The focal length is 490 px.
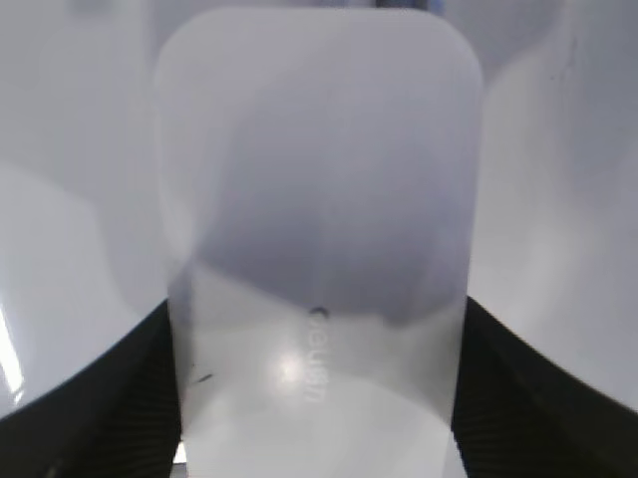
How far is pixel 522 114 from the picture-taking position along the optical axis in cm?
16.3

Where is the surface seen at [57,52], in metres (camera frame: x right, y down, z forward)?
(-0.075, -0.048, 0.141)

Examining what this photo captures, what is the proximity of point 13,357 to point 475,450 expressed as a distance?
160mm

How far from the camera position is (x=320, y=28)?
8.2 centimetres

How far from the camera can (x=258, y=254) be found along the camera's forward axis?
93 mm

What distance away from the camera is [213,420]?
105 mm

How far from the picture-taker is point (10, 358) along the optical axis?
176mm

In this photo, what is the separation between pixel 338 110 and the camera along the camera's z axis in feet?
0.281

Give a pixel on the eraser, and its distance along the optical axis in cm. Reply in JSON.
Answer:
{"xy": [316, 248], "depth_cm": 9.3}

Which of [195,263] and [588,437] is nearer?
[588,437]

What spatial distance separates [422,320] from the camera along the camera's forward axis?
0.099 meters

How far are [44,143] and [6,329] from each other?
70 millimetres

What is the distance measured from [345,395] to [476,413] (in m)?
0.026

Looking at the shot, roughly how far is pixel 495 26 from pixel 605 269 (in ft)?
0.334

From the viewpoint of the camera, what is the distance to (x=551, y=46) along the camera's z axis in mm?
156

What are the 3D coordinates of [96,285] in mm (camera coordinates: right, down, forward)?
(-77, 22, 168)

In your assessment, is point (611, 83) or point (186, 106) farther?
point (611, 83)

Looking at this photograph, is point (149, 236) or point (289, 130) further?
point (149, 236)
